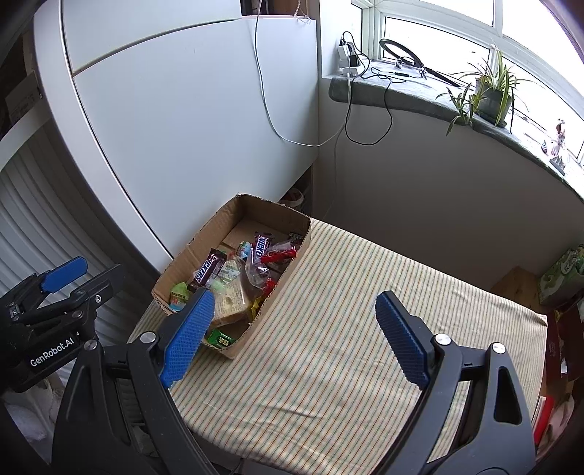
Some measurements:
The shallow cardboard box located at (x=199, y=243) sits thirty-eight centimetres from the camera.
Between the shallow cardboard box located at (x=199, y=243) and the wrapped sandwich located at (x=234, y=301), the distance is fourteen centimetres.
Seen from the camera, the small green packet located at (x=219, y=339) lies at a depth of twenty-nine centimetres.
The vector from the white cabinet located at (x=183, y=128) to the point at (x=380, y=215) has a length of seventy-four centimetres.
